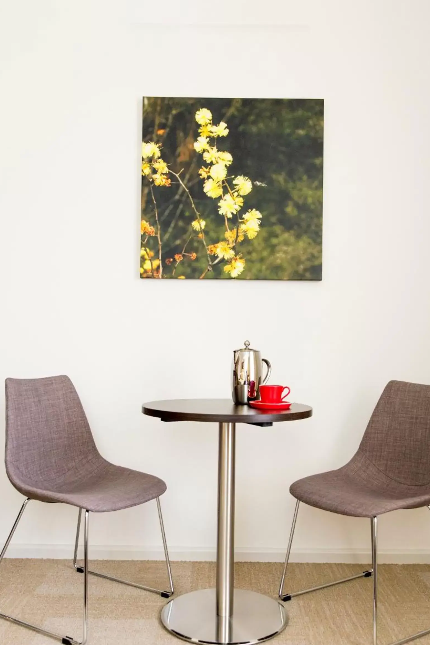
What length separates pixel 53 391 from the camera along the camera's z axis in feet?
8.96

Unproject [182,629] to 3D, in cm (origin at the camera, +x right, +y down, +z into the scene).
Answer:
(-11, 106, 224)

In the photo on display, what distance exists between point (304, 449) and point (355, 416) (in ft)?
0.93

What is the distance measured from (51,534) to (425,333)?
6.55 feet

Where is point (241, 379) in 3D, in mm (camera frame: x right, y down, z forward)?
(98, 212, 2440)

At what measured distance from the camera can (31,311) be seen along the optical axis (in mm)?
3108

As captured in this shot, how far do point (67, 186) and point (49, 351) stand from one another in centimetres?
78

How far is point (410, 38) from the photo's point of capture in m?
3.09

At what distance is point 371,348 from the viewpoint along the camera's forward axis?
10.0ft

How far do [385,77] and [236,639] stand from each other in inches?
98.6

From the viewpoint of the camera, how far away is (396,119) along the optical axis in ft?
10.1

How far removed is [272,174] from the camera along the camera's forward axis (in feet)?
10.1

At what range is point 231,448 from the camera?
93.2 inches

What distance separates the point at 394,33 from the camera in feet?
10.2

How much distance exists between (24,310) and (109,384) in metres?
0.53

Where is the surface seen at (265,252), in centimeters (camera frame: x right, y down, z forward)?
(23, -32, 305)

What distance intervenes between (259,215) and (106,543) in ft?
5.56

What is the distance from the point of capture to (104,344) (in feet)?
10.2
